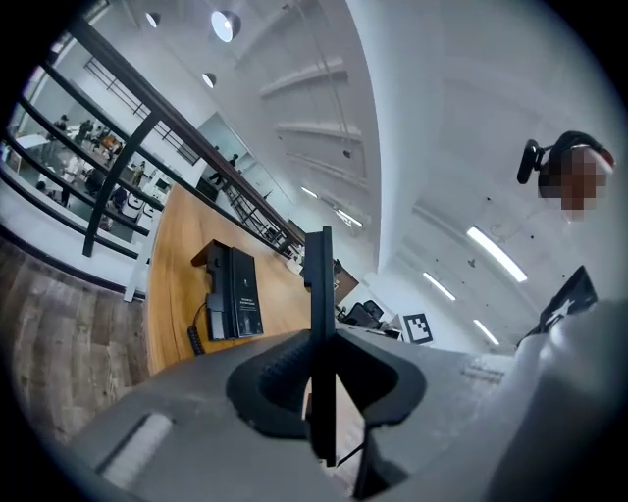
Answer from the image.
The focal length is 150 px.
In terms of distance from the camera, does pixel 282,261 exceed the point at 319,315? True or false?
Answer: True.
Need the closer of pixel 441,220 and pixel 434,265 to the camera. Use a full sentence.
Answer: Of pixel 441,220 and pixel 434,265, nearest the camera position is pixel 441,220.
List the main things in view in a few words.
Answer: Gripper, wooden table, black device, railing, ceiling lights, black-and-white marker, people
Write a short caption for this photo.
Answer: A fisheye view from a gripper shows a wooden table beside a railing in a bright, white-ceilinged workspace.
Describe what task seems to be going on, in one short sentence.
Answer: A gripper is being held or moved near a wooden table with a black device on it, but the exact task isn't clear.
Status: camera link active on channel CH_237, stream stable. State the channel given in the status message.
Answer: CH_237
